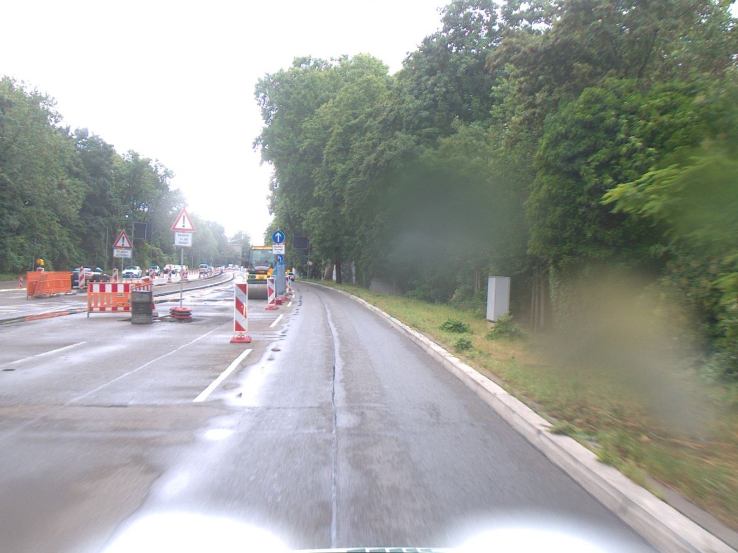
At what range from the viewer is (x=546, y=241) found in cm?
1596

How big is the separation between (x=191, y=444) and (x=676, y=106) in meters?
11.4

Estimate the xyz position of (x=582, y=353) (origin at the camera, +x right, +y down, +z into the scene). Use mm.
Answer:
(4126, 1410, 14402)

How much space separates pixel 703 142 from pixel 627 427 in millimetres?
8361

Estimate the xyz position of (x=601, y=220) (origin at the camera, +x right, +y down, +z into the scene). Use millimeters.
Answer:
(4613, -1051, 14793)

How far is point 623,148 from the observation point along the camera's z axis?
46.0 feet

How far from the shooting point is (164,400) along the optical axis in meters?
8.74

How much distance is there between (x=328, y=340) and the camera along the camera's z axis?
16.7 m

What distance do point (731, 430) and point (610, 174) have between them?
8.27m

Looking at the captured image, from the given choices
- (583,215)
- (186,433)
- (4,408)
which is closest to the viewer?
(186,433)

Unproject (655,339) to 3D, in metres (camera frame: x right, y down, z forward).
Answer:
(5.58, 1.17, 14.51)

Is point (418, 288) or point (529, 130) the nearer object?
point (529, 130)

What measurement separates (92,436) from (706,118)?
1182 centimetres

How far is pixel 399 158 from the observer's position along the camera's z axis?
45.6m

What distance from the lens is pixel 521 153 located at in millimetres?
20641

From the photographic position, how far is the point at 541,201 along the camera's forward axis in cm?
1600

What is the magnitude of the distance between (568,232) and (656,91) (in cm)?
316

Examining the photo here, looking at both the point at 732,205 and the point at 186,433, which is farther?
the point at 732,205

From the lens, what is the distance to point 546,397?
837 cm

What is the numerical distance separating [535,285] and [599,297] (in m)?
6.13

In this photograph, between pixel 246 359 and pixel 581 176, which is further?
pixel 581 176

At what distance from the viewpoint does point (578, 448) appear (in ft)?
20.0

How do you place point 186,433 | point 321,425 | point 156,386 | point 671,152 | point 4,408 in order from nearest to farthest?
point 186,433 → point 321,425 → point 4,408 → point 156,386 → point 671,152
